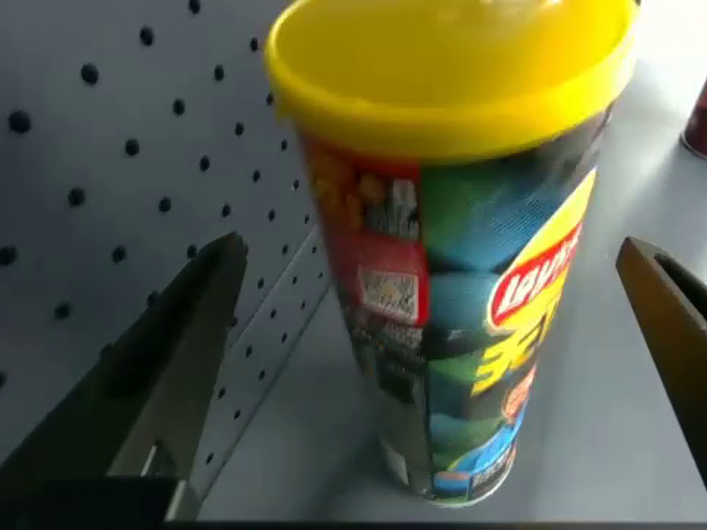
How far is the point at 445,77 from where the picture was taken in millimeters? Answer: 74 mm
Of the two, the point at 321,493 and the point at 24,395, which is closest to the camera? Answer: the point at 24,395
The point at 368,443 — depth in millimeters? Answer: 242 mm
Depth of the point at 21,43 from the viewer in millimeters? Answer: 131 mm
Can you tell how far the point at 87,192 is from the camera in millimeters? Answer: 155 mm
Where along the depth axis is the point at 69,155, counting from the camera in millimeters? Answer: 148 mm
